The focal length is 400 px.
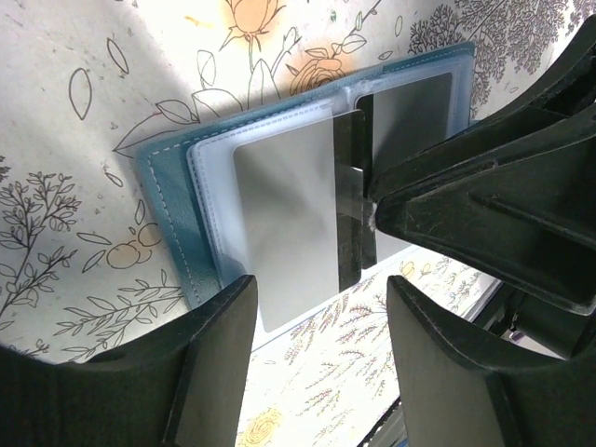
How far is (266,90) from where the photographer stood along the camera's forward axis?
136 mm

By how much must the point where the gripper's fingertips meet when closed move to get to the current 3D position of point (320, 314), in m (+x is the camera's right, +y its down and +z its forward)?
(0.002, 0.026, 0.053)

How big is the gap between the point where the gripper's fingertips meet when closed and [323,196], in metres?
0.03

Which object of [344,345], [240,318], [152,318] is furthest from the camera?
[344,345]

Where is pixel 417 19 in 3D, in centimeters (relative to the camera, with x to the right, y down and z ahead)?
(4.9, -8.4, 16.1)

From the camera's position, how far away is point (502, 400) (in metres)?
0.05

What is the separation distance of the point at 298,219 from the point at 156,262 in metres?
0.05

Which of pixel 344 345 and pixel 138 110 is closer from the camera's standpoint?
pixel 138 110

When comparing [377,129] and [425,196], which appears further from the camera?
[377,129]

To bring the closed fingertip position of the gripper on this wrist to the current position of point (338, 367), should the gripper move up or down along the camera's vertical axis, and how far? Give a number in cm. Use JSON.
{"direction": "down", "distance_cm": 6.4}

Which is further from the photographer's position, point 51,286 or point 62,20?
point 51,286

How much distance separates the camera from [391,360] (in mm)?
270

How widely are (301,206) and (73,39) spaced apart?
3.36 inches

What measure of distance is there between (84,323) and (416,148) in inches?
5.81

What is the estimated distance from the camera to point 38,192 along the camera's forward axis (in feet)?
0.36

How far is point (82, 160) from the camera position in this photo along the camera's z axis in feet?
0.37

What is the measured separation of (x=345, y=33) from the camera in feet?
0.47

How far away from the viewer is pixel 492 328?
13.19 inches

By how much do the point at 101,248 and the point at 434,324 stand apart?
0.10m

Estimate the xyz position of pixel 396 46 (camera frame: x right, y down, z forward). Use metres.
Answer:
(0.040, -0.072, 0.160)

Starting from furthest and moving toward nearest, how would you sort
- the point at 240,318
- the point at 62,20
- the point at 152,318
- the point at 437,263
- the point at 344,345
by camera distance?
the point at 437,263
the point at 344,345
the point at 152,318
the point at 240,318
the point at 62,20

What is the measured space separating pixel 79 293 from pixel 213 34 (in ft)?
0.29

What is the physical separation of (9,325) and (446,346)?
0.12 metres

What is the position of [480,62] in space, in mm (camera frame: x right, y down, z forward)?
(93, -82, 196)

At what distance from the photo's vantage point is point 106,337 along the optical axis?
13.8 centimetres

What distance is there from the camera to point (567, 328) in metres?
0.30

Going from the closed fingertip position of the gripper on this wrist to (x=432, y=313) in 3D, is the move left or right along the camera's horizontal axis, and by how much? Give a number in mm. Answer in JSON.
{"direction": "right", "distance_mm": 25}
